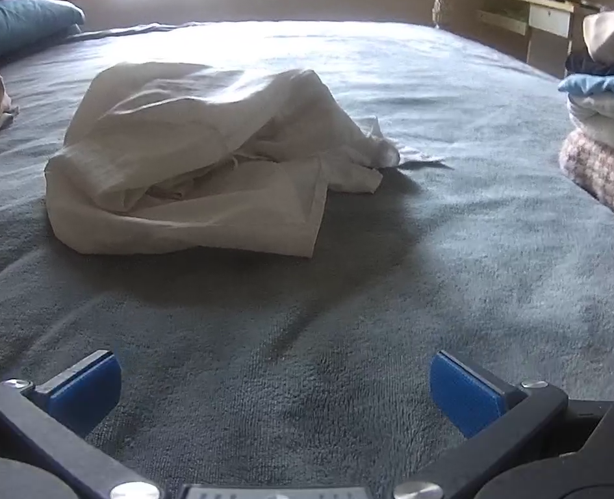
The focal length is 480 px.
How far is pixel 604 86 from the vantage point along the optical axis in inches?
13.89

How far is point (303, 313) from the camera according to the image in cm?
28.8

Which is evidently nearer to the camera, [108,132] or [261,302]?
[261,302]

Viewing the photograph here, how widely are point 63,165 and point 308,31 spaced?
1.041 m

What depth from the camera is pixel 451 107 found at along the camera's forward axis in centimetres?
66.0

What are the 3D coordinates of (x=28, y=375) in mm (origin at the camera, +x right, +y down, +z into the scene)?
(-154, 71, 235)

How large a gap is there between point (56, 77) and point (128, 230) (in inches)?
29.18

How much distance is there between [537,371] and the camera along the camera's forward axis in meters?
0.240

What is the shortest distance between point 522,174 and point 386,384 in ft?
1.066

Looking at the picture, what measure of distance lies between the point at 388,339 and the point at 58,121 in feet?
1.963

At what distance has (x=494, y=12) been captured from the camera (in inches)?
76.01

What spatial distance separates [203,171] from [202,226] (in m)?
0.081

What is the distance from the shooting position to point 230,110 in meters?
0.391

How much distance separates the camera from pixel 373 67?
0.854 meters

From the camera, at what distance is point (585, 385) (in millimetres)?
229

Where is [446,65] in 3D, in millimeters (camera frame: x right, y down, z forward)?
(283, -368, 906)

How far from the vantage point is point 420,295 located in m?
0.297

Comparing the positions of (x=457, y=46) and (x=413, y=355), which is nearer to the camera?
(x=413, y=355)

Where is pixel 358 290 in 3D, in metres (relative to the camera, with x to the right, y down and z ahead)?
(0.032, 0.025, 0.305)

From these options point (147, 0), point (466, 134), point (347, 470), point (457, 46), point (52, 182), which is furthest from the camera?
point (147, 0)

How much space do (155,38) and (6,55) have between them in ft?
1.438

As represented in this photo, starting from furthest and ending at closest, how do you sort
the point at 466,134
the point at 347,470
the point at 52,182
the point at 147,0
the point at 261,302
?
the point at 147,0
the point at 466,134
the point at 52,182
the point at 261,302
the point at 347,470

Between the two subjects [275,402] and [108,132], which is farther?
[108,132]
